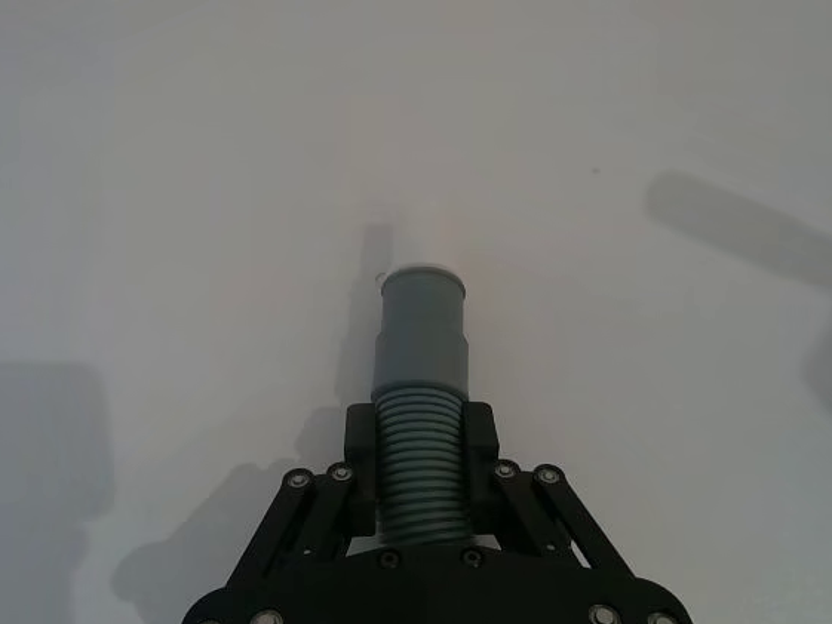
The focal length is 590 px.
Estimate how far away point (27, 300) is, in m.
0.18
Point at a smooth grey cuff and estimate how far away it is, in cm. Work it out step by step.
Position in the image: (424, 317)
Edges: (380, 332), (463, 332)
Size in the image = 463 - 380 = 83 px
Physical size ≈ 2.3 cm
Depth = focal length × physical size / size in the image = 590 × 2.3 / 83 = 16.3 cm
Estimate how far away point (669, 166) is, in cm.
20.8
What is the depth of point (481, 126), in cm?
21.8
